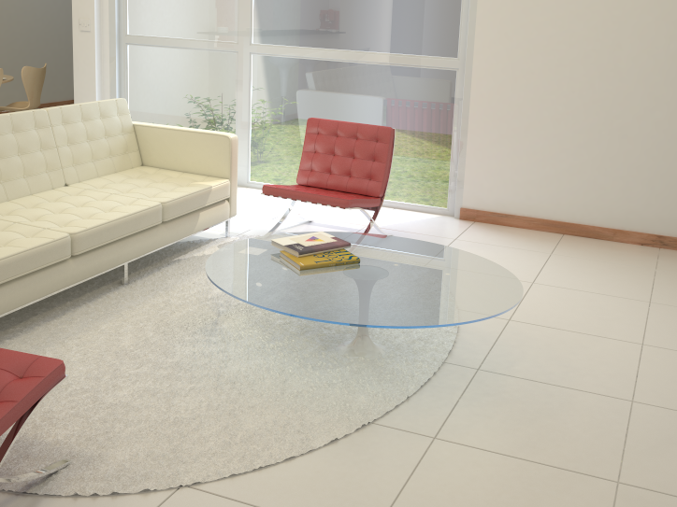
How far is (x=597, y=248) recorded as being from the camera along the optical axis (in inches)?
235

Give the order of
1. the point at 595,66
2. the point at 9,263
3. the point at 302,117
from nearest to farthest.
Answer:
the point at 9,263 → the point at 595,66 → the point at 302,117

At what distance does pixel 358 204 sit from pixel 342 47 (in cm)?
182

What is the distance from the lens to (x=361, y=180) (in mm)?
5854

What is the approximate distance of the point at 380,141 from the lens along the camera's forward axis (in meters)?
5.82

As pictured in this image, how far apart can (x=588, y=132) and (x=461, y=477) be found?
146 inches

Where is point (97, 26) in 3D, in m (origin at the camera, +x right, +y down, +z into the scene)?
(-2.20, -2.07, 7.47)

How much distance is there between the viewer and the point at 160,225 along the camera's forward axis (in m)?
5.03

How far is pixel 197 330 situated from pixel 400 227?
2.46 m

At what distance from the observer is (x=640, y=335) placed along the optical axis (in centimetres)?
442

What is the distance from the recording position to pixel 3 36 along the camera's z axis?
34.4 ft

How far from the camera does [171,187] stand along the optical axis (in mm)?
5380

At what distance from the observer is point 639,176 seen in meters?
5.98

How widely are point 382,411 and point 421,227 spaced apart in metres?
2.98

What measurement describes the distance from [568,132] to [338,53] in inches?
78.1

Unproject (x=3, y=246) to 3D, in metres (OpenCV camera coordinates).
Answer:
(-1.62, -0.04, 4.09)

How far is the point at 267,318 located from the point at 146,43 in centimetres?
400

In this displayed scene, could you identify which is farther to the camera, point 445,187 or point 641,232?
point 445,187

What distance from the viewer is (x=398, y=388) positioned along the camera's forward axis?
12.2 ft

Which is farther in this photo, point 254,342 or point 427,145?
point 427,145

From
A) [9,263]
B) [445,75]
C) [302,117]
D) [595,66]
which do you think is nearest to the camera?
[9,263]

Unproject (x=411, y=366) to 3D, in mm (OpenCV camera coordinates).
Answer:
(346, 527, 3944)

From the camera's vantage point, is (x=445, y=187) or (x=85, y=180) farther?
(x=445, y=187)
